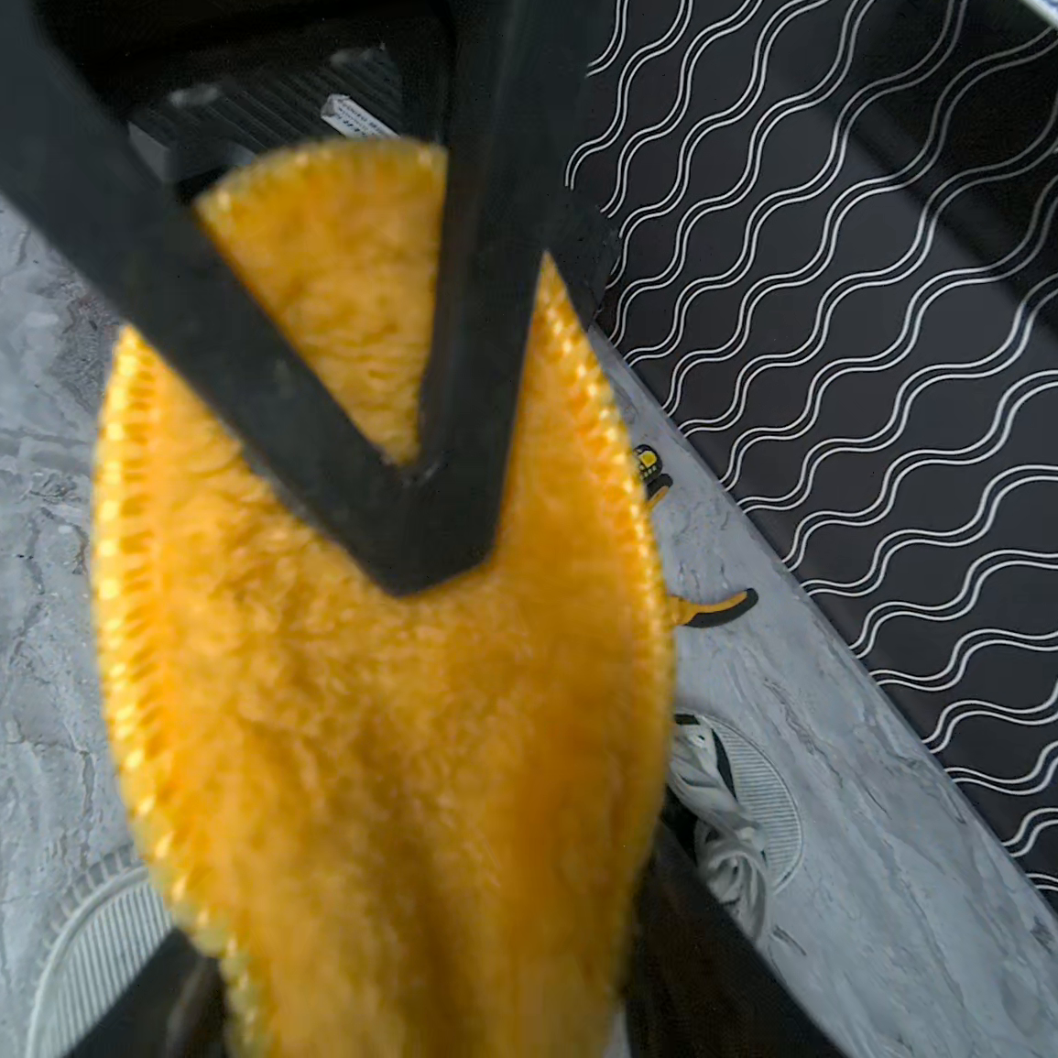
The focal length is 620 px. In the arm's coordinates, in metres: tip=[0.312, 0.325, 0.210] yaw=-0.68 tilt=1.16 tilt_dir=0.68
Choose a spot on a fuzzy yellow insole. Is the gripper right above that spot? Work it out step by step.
Fuzzy yellow insole: at (387, 720)
Where the gripper would land: (462, 847)
Error right in the picture ≈ -0.022 m
Error up in the picture ≈ 0.008 m
Picture right, in the arm's axes = (cos(yaw), sin(yaw)) = (cos(-0.68), sin(-0.68)) = (0.778, -0.629)
Picture up, in the arm's axes = (-sin(yaw), cos(yaw)) = (0.629, 0.778)
Move = error right × picture right + error up × picture up = -0.022 × (0.778, -0.629) + 0.008 × (0.629, 0.778) = (-0.012, 0.020) m
Target = tip + move = (0.312, 0.325) + (-0.012, 0.020) = (0.300, 0.345) m
Distance to move = √((-0.012)² + 0.020²) = 0.023 m
Lined up (within 0.02 m)? 0.023 ≥ 0.02, so no
